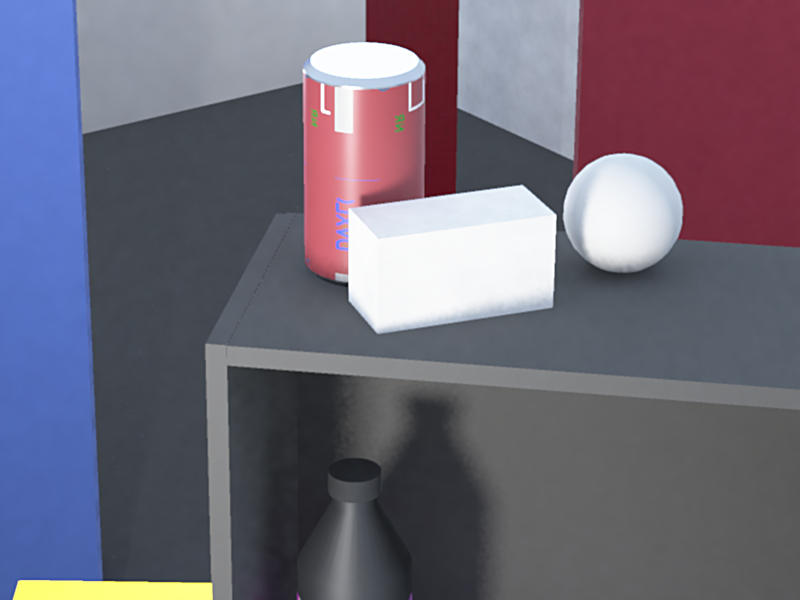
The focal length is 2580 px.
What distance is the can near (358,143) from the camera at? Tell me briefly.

Somewhere near 1.38 metres.

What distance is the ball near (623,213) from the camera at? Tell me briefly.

Somewhere near 1.40 metres.

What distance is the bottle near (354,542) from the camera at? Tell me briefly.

Somewhere near 1.45 metres.

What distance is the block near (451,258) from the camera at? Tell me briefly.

Somewhere near 1.36 metres.

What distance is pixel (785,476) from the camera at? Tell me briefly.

Somewhere near 1.53 metres.

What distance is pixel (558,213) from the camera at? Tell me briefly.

Somewhere near 5.36 metres.

